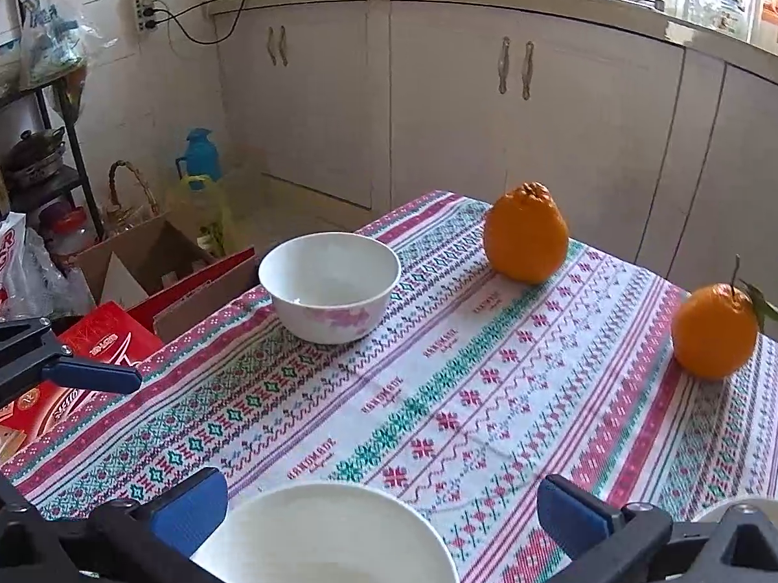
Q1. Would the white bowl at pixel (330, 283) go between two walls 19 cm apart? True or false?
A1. True.

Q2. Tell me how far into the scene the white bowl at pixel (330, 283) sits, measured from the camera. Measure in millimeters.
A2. About 397 mm.

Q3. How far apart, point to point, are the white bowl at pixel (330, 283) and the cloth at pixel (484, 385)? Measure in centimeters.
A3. About 15.4 cm.

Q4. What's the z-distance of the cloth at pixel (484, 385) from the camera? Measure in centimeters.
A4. About 34.3 cm.

